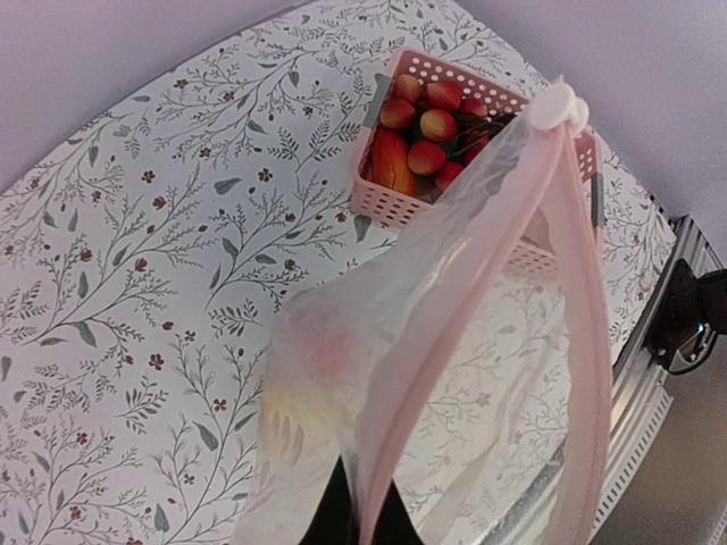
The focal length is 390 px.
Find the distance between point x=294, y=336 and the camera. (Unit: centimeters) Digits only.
36.3
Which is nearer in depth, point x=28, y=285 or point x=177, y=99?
point x=28, y=285
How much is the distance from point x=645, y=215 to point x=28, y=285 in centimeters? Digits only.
89.2
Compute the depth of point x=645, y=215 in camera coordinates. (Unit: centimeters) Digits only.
52.3
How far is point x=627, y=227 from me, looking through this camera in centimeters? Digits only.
50.5
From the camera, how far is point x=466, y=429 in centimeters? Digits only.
37.6
